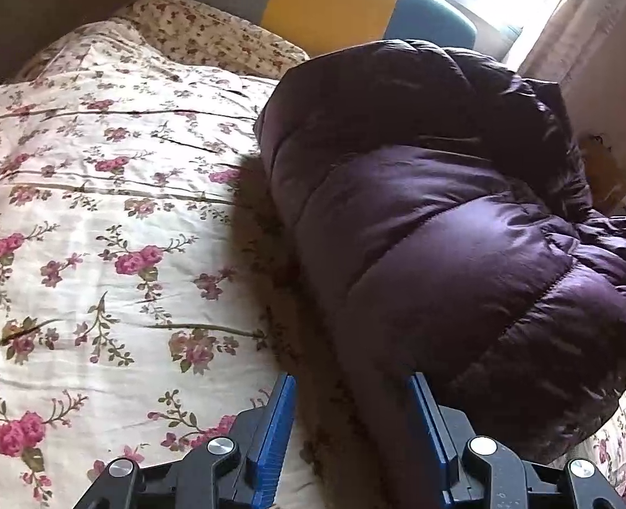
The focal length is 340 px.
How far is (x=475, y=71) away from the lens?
18.3 cm

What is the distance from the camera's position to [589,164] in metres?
1.507

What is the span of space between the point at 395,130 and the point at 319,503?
0.652 ft

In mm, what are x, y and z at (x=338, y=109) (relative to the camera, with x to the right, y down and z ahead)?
(13, -90, 197)

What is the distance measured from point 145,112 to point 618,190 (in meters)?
2.162

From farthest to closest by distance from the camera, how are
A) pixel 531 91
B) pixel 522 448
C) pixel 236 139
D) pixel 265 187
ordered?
1. pixel 236 139
2. pixel 265 187
3. pixel 531 91
4. pixel 522 448

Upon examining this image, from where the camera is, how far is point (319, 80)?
20.8 cm

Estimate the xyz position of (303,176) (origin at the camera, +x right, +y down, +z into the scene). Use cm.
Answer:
(-0.6, -4.6, 20.1)

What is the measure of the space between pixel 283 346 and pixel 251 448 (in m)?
0.117

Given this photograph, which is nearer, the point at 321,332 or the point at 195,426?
the point at 195,426

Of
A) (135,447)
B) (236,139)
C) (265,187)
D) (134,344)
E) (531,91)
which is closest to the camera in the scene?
(135,447)

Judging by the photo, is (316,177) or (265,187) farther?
(265,187)

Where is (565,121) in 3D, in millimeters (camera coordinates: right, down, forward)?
(164, -97, 171)

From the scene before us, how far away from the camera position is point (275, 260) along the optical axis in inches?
9.24

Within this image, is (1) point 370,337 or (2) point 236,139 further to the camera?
(2) point 236,139

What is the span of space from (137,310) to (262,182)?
16.5 centimetres

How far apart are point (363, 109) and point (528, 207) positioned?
0.109 m

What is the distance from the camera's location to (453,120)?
0.180 m

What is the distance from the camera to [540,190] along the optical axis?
0.170m

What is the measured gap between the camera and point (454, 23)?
947 millimetres

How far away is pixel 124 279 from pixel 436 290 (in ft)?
0.540

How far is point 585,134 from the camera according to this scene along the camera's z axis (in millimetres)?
1569

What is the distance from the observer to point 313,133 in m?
0.203
